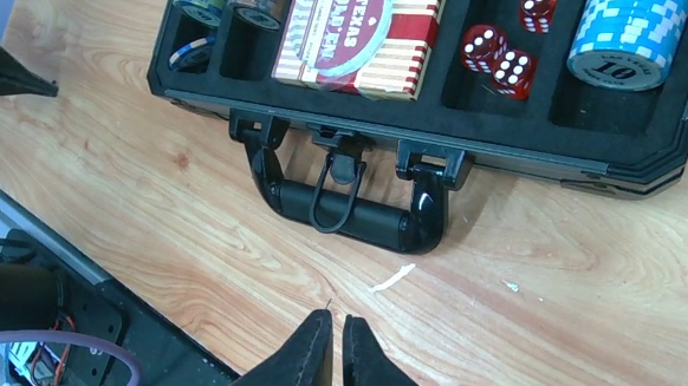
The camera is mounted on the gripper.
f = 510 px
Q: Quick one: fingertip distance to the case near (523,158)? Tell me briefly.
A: Around 0.127 m, I'd say.
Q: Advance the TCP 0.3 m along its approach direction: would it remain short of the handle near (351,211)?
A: No.
